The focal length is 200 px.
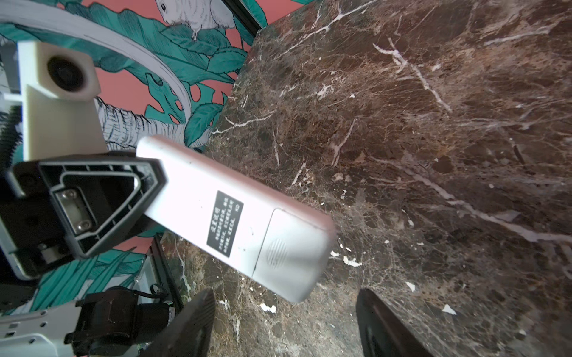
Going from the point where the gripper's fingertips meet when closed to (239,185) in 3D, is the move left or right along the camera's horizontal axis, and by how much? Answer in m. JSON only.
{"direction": "left", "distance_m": 0.023}

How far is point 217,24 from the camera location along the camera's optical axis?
633mm

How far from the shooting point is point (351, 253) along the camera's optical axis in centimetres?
22.6

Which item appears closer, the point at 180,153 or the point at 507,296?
the point at 180,153

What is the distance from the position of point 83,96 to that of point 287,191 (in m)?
0.25

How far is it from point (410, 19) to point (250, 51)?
1.651ft

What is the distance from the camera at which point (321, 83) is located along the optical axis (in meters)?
0.36

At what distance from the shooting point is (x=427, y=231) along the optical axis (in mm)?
187

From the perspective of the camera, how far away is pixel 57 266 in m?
0.14

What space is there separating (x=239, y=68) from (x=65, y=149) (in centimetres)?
66.8

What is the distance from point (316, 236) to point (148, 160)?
106 millimetres

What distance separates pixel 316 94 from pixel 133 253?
2.284 ft

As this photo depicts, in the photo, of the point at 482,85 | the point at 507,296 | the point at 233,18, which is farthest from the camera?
the point at 233,18

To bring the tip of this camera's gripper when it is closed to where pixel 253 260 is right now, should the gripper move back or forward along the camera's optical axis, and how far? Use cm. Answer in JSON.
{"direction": "forward", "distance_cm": 2.2}

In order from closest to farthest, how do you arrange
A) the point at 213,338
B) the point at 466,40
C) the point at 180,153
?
the point at 180,153
the point at 466,40
the point at 213,338

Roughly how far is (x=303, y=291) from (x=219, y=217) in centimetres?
6.0

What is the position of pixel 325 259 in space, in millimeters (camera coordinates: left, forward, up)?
(-22, 105, -36)

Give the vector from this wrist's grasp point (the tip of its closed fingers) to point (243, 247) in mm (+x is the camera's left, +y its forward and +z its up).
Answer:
(22, 21, 17)

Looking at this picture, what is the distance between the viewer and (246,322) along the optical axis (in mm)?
292

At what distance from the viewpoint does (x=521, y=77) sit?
179mm

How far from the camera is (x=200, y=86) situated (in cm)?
64.1

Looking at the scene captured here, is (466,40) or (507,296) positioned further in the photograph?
(466,40)

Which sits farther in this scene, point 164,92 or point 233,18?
point 233,18

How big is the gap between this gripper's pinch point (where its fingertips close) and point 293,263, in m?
0.02

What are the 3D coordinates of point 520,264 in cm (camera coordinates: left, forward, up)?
(-17.2, 14.4, -5.3)

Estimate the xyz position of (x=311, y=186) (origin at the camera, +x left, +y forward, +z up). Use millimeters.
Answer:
(-41, 296, -1)

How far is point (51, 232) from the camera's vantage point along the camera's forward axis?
13.2 centimetres
